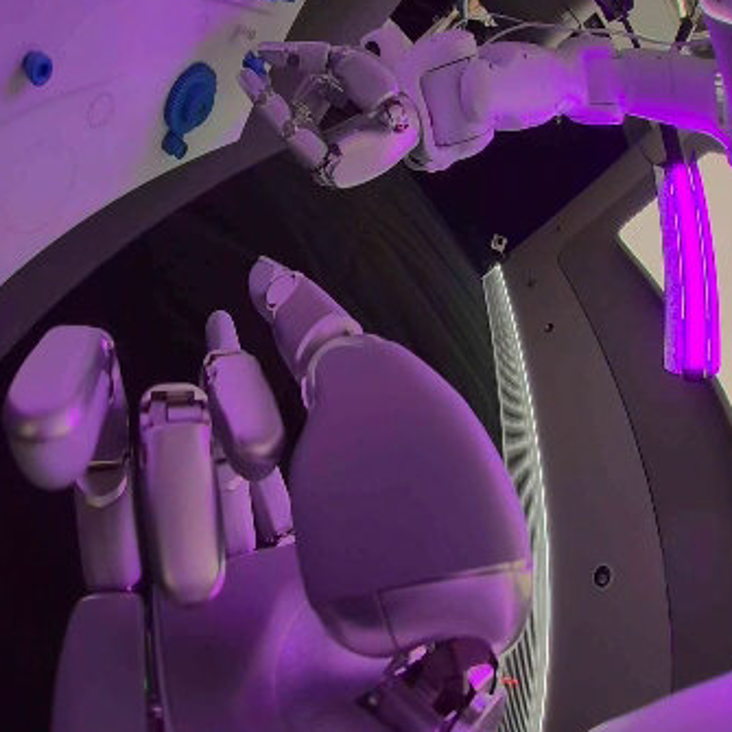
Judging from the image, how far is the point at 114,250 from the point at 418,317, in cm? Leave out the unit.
145.7

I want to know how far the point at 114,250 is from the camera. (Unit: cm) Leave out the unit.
24.2

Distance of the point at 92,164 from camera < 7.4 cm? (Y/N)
N

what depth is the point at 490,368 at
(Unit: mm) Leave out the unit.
2550

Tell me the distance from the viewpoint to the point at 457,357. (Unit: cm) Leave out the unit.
193.4

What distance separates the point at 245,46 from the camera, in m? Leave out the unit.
0.218

